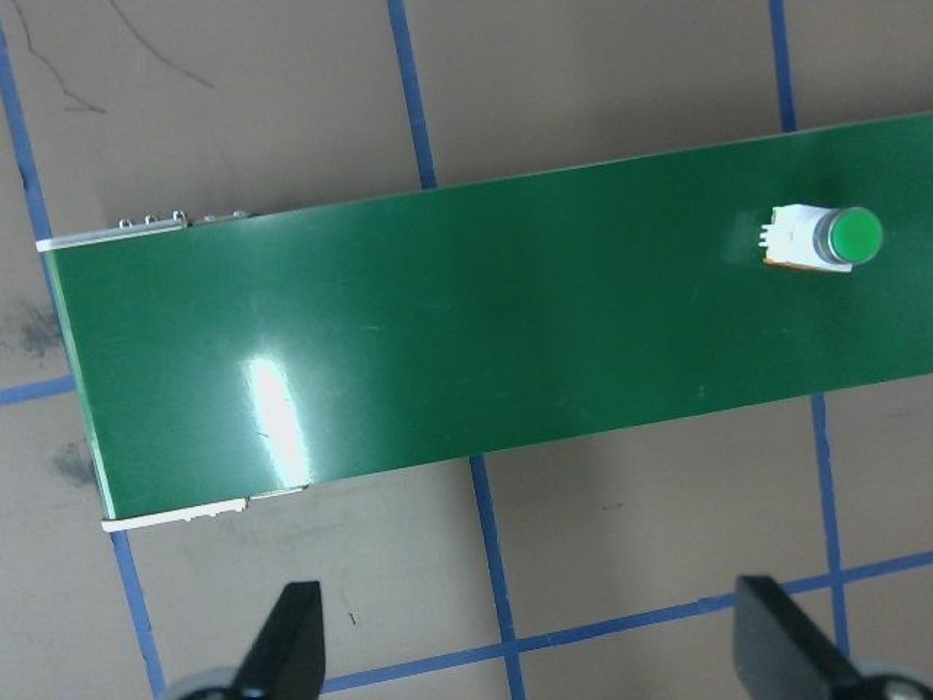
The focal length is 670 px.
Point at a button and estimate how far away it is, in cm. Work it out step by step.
Pixel: (815, 238)
Opposite edges: (760, 235), (882, 242)
Size in pixels = √((882 − 760)² + (242 − 235)²) = 122 px
Physical size ≈ 6.2 cm
Depth = focal length × physical size ÷ size in pixels = 670 × 6.2 ÷ 122 = 34.0 cm
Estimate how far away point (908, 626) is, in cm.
49.5
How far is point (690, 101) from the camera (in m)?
0.44
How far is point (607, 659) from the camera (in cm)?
48.0
